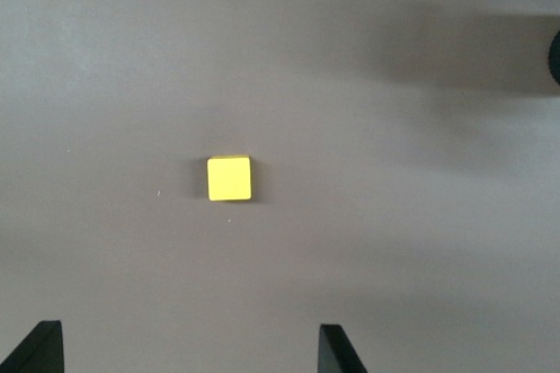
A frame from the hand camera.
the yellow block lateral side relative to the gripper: right
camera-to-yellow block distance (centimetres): 51.8
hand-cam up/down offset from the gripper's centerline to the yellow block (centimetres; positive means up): 2.4
